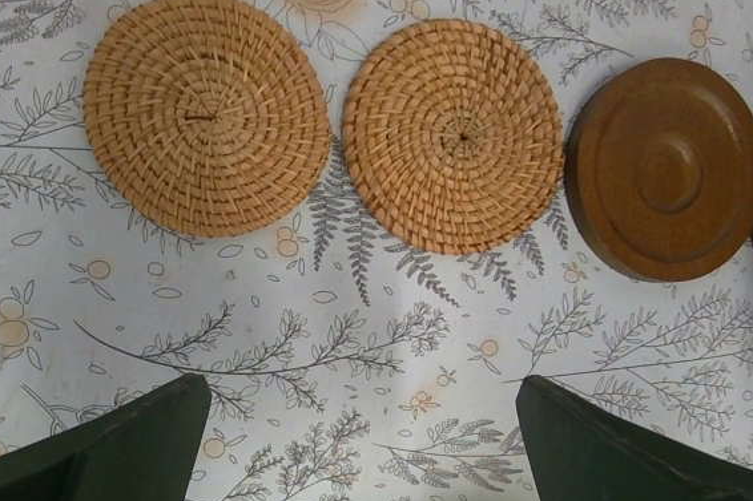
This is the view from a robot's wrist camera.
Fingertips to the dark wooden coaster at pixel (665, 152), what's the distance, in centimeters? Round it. My estimate: 21 centimeters.
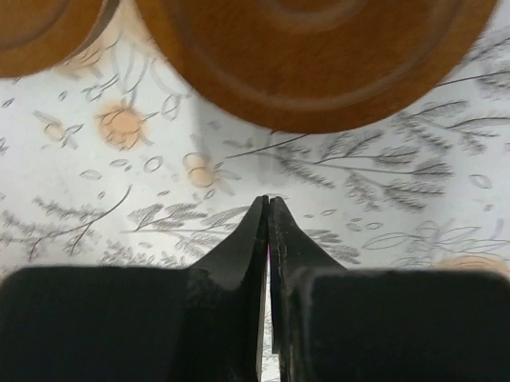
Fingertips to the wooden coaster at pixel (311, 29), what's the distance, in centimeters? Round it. My estimate: 7 centimeters.
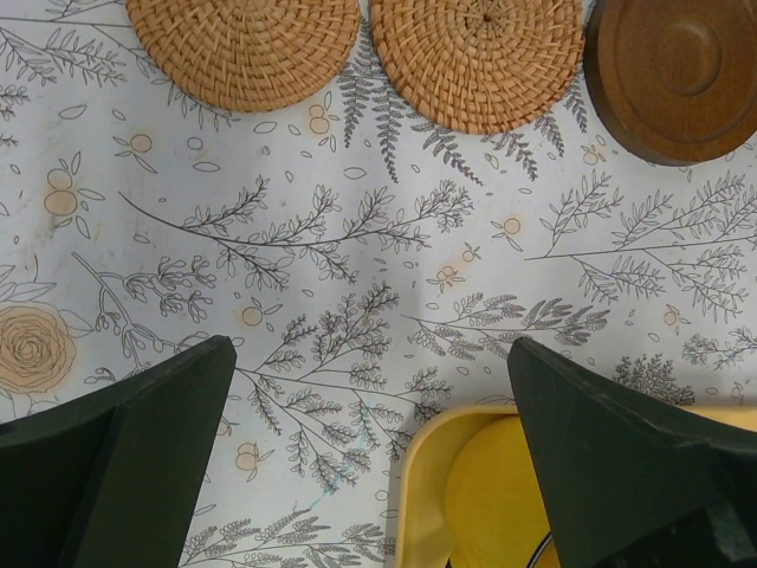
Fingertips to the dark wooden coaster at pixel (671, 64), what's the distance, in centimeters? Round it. My estimate: 22 centimeters.
